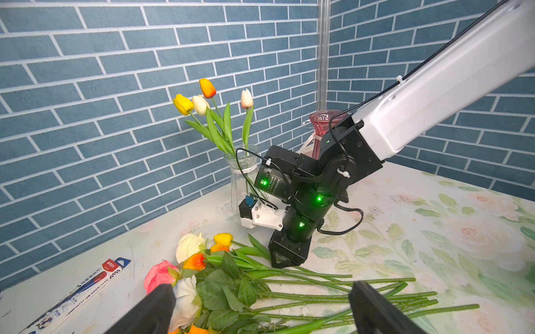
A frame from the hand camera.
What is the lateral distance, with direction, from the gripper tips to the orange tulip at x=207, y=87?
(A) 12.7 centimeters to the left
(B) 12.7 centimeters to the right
A
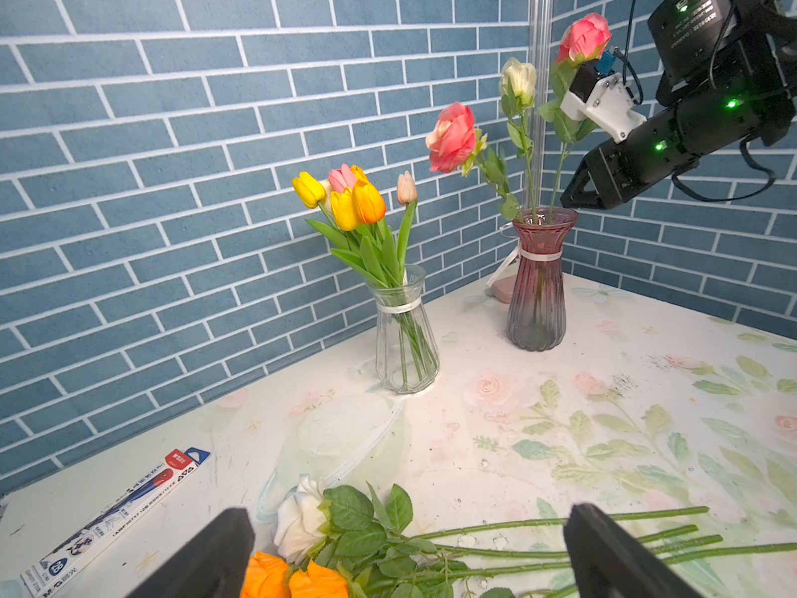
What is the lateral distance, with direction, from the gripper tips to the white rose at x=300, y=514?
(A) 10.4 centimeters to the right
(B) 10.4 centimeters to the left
B
